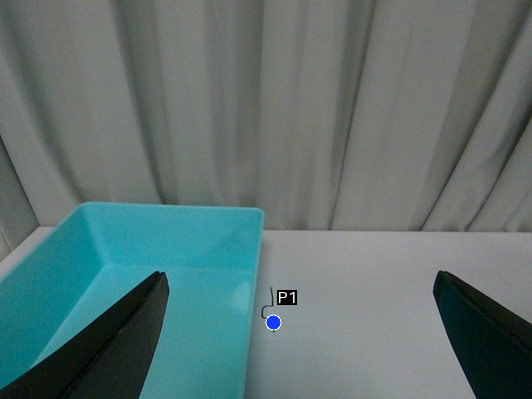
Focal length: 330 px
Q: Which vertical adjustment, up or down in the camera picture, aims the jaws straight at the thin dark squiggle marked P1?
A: down
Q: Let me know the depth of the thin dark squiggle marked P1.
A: 39.9 cm
